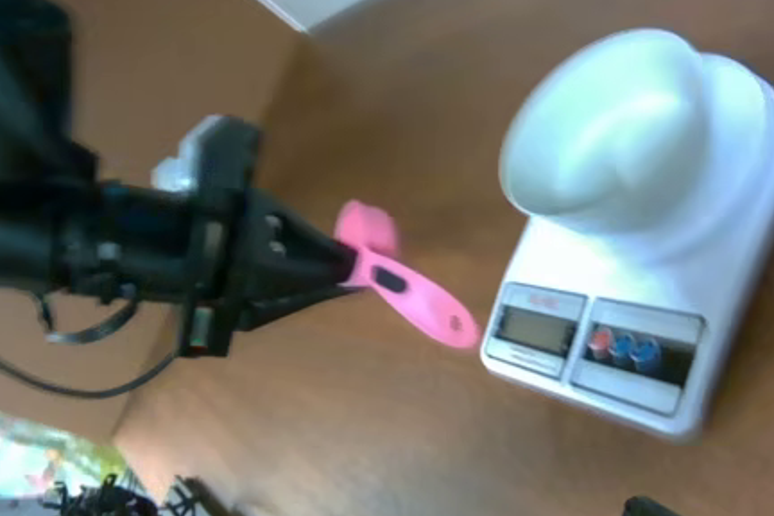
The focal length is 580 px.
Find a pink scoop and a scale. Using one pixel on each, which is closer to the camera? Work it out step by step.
Pink scoop: pixel (409, 291), depth ≈ 25.6 cm
Scale: pixel (624, 294), depth ≈ 34.1 cm
Compare the depths: 25.6 < 34.1
Closer: pink scoop
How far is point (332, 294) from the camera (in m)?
0.317
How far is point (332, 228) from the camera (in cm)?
68.9
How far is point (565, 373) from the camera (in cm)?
35.7
